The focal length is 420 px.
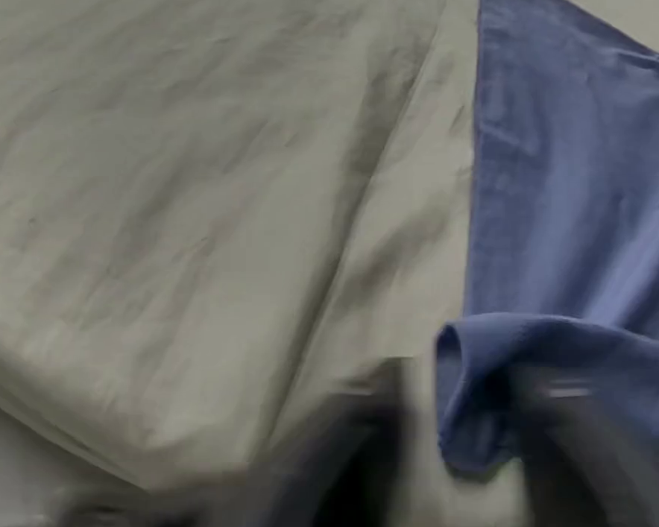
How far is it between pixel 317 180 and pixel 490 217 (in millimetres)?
77

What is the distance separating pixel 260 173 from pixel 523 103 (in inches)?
6.56

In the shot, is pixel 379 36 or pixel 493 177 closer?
pixel 493 177

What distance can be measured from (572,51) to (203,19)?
0.942 feet

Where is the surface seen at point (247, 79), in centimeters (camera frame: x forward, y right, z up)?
(20.0, -4.5, 8.9)

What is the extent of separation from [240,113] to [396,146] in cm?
7.5

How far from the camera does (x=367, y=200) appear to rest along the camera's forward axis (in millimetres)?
173

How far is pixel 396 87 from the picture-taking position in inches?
8.46

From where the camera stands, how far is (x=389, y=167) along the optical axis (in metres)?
0.183

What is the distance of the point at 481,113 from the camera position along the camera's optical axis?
0.212 meters

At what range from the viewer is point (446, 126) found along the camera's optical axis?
0.203 m

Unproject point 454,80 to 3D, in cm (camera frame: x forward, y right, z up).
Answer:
(22.6, 7.1, 10.8)

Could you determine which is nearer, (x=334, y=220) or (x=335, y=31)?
(x=334, y=220)

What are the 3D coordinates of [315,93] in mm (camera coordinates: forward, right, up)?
(201, -10, 83)

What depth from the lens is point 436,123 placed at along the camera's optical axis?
0.668ft

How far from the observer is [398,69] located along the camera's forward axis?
22.3cm

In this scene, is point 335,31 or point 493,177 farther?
point 335,31

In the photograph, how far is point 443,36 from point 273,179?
177 mm

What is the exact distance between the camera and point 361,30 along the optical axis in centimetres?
24.1

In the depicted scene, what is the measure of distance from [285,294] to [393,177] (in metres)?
0.072

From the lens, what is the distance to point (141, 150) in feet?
0.551
